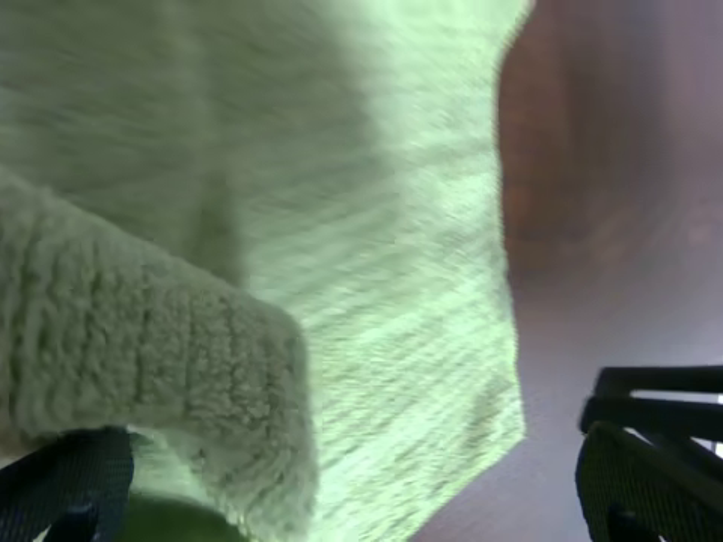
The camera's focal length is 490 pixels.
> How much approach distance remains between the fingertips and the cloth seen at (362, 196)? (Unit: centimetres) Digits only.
10.3
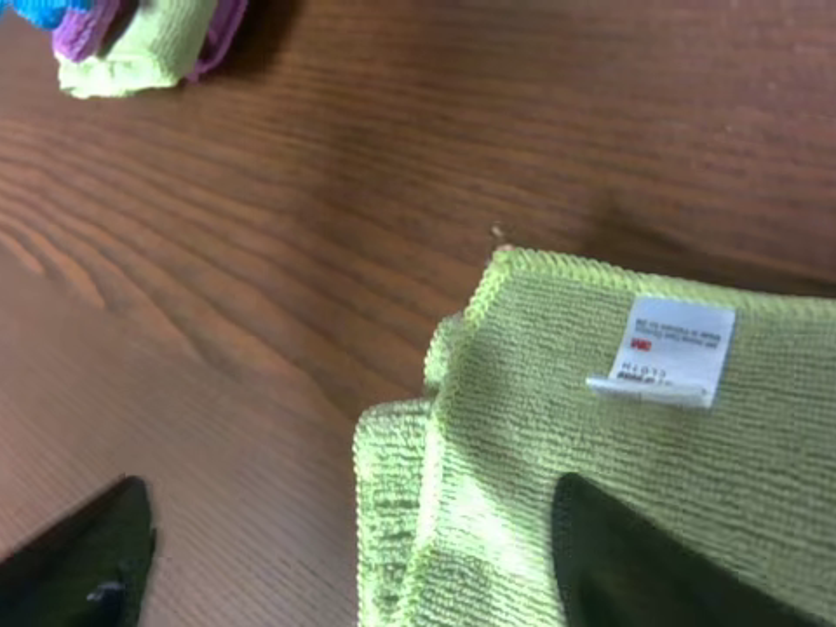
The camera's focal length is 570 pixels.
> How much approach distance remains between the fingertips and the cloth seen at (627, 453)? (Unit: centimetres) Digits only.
2.0
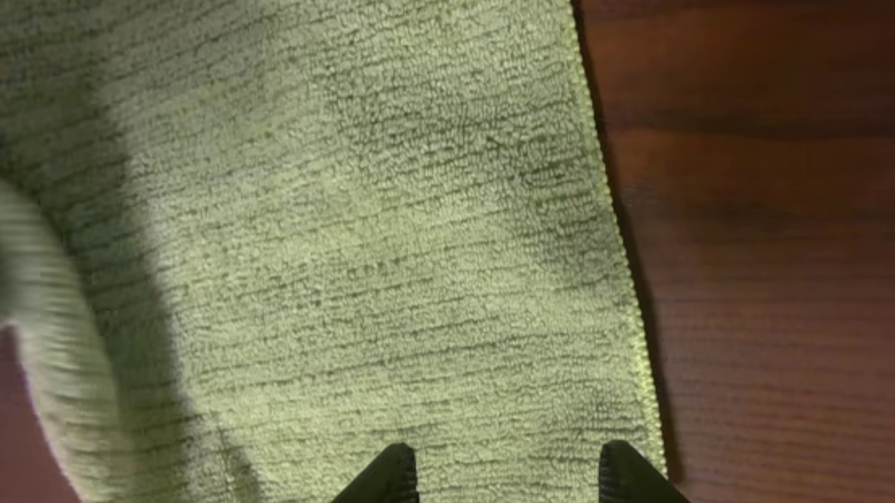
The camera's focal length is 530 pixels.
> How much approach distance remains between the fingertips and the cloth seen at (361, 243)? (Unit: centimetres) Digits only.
7.4
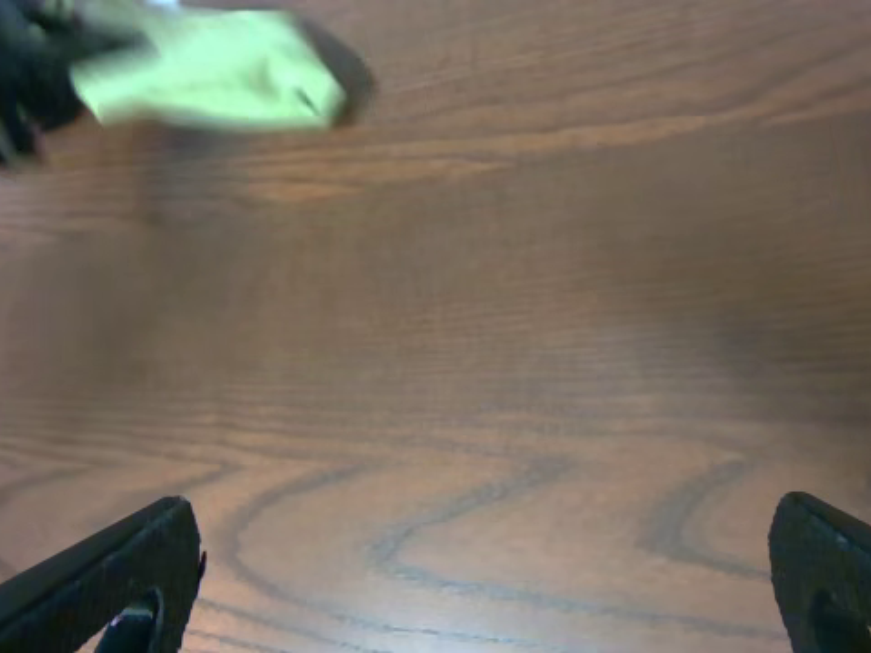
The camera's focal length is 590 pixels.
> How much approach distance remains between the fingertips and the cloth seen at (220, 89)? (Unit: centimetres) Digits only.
33.1
